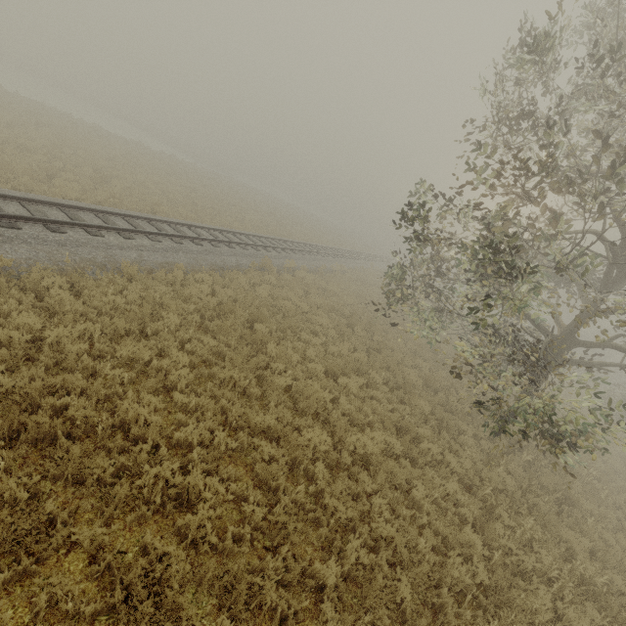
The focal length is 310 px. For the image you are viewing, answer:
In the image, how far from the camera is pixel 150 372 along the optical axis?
6.77 meters

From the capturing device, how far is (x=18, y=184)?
12.0m

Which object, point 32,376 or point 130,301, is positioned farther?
point 130,301

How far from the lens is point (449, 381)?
14.4 m

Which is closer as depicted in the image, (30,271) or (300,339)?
(30,271)

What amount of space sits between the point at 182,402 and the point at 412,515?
5.67m

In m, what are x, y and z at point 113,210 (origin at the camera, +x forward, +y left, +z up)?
(13.20, 8.39, 4.31)

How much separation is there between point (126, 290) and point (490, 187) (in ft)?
32.8

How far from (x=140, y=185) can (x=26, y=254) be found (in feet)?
45.3

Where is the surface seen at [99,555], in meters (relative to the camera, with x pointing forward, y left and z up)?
(3.89, 2.66, -3.01)

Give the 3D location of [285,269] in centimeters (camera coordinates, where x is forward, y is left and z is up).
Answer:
(1806, 161, 251)

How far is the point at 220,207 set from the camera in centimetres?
2569

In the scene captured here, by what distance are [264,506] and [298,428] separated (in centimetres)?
214

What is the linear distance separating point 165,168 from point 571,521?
34.6m

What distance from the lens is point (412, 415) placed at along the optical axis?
10359mm

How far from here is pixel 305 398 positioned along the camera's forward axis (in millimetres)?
8422

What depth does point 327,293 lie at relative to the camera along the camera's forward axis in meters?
17.9

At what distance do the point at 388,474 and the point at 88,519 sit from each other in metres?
5.69

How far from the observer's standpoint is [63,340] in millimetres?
6363

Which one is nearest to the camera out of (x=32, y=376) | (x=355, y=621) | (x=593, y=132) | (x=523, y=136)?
(x=355, y=621)

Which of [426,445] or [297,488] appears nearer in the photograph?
[297,488]

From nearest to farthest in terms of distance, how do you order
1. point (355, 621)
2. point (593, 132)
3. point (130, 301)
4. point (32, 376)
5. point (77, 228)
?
point (355, 621), point (32, 376), point (593, 132), point (130, 301), point (77, 228)

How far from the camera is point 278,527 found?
5.06m
